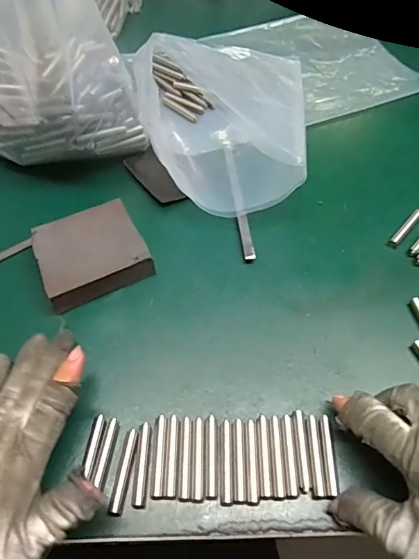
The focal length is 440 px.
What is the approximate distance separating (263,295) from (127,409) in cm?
13.2

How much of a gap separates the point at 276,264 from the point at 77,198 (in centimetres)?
20.6

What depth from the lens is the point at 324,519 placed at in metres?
0.260

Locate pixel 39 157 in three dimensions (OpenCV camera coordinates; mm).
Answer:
(-154, -111, 399)

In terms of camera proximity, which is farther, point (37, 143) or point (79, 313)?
point (37, 143)

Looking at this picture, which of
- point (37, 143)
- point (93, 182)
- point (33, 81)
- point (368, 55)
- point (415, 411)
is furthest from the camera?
point (368, 55)

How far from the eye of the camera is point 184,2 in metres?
0.820

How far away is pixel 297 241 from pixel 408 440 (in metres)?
0.186

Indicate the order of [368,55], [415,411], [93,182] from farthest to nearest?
[368,55] > [93,182] > [415,411]

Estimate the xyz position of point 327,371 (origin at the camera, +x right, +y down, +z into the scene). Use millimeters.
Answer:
(84, 65, 312)

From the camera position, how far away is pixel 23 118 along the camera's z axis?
1.158 ft

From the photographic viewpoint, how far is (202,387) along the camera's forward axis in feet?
0.999

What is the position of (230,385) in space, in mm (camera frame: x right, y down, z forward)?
(15, 74, 306)

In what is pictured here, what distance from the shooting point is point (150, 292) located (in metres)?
0.348

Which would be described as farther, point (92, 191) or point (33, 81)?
point (92, 191)

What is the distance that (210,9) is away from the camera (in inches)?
32.87

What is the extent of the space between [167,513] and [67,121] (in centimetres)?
29.9

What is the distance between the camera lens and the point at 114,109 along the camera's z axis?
38.5 centimetres

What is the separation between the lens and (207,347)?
12.65 inches

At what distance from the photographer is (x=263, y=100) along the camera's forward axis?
0.370 meters

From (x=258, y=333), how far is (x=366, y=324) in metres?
0.082

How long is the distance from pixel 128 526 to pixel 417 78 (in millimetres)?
531

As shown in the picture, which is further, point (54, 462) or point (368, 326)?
point (368, 326)
